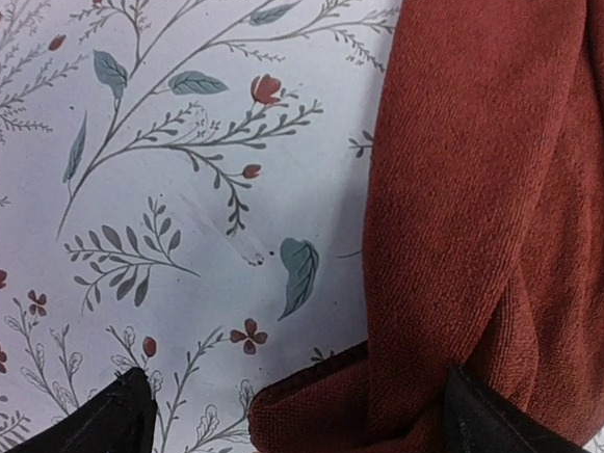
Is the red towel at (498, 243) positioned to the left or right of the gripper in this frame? right
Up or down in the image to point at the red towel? up
